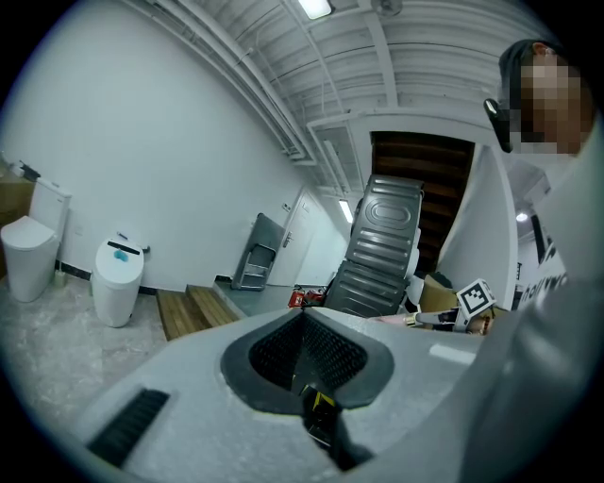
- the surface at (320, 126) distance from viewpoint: 161 centimetres
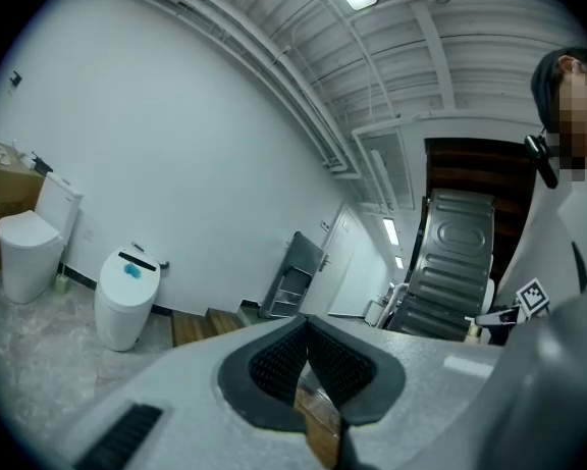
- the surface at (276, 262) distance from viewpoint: 195 centimetres
